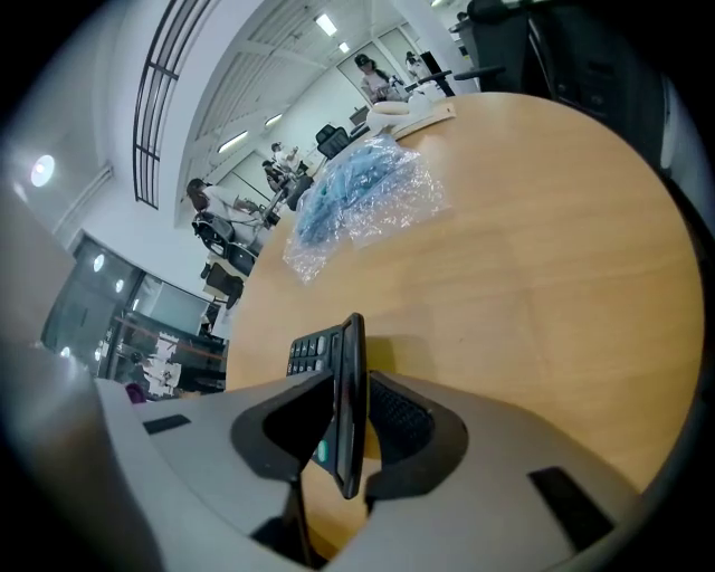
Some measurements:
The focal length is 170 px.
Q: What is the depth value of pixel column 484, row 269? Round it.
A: 11 centimeters.
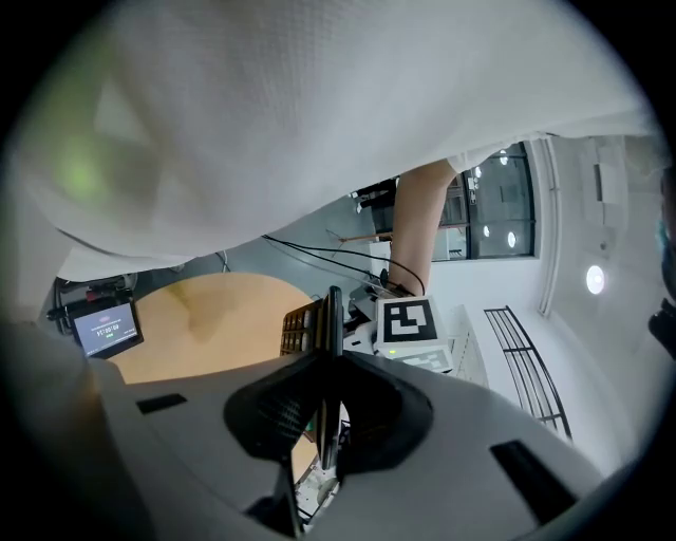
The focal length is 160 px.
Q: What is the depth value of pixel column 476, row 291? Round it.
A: 316 centimeters.
